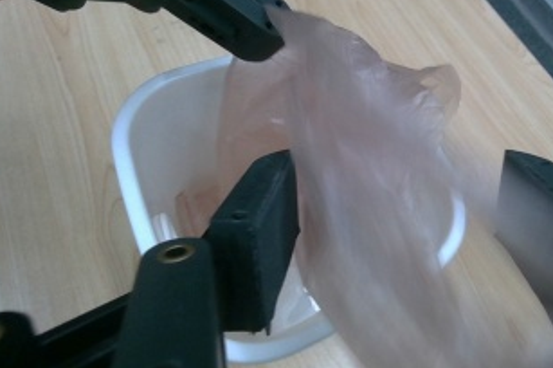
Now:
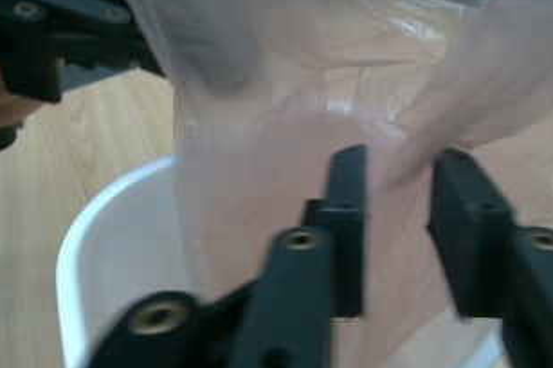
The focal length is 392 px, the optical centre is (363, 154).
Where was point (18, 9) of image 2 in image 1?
moved
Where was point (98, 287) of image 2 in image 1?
[140, 164]
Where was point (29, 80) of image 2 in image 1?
moved
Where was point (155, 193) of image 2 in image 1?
[186, 93]
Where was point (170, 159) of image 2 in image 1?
[203, 66]
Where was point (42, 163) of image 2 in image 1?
[6, 13]
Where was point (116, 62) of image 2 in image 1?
moved
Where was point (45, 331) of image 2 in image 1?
[22, 183]
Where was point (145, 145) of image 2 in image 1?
[124, 21]
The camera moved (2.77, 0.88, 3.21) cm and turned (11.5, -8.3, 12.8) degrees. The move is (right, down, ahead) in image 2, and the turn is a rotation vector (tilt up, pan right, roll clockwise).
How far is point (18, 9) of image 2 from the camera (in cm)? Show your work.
Match in image 1: it moved, so can't triangulate
Depth by eye ≈ 11.7 cm
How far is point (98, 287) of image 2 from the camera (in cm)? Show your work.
Match in image 1: (140, 164)
Lens distortion: small
With the camera's turn undone = (140, 164) rotated by (-11.5, 8.3, -12.8) degrees = (219, 282)
Parallax in x = 219 - 98 = 121 px
Pixels from centre = 219 - 363 = -144 px
Depth = (focal length × move right - pixels from centre × move ahead) / parallax = (392 × 2.77 - (-144) × 3.21) / 121 = (1085.84 - (-462.24)) / 121 = 1548.08 / 121 = 12.8 cm
